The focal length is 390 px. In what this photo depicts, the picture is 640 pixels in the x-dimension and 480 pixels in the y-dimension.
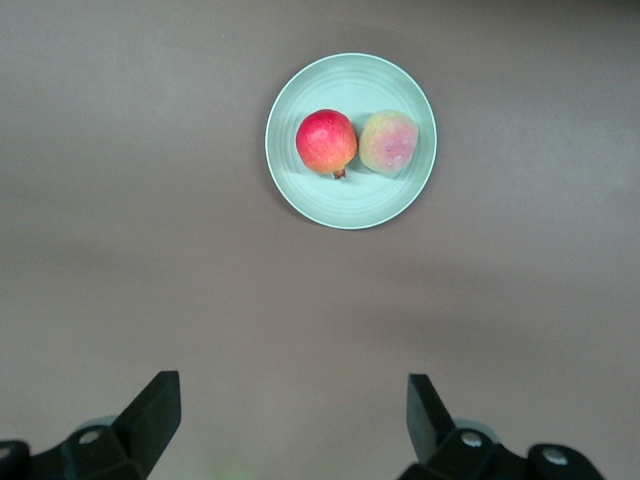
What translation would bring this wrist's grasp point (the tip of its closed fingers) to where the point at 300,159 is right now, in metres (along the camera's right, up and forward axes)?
(-0.019, 0.172, 0.366)

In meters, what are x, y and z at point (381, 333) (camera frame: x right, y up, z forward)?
(0.088, -0.138, 0.581)

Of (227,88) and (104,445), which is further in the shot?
(227,88)

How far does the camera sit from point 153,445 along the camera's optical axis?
0.126 m

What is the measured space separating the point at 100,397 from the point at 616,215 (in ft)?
2.697

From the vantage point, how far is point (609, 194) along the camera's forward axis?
543 millimetres

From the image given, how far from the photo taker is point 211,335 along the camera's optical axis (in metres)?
0.583

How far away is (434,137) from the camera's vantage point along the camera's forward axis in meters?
0.510

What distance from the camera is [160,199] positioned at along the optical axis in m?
0.544

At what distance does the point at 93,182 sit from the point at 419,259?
474 millimetres

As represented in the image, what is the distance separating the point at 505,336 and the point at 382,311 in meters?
0.192

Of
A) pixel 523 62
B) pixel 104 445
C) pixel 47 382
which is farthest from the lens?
pixel 47 382

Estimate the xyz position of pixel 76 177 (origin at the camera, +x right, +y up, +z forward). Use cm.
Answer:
(-34.4, 9.0, 53.7)

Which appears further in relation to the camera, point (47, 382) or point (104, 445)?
point (47, 382)

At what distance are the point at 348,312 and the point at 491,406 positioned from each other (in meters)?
0.276

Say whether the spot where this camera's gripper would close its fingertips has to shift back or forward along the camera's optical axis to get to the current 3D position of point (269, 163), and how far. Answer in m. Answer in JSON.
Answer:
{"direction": "forward", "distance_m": 0.352}

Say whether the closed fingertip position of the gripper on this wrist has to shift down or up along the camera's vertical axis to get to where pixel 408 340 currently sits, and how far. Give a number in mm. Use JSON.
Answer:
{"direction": "down", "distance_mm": 90}

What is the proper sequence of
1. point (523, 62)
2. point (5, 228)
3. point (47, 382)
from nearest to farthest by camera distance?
point (523, 62) < point (5, 228) < point (47, 382)

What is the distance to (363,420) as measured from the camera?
60.9 cm

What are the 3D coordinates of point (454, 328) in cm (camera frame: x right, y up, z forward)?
(19.8, -13.1, 58.0)

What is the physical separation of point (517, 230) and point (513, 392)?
0.842 feet

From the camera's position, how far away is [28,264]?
56.0cm

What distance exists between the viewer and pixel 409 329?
0.580m

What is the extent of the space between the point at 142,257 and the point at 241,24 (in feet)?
1.143

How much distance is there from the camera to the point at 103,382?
598 millimetres

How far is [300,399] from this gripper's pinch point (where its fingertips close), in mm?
477

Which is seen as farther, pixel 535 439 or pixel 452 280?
pixel 535 439
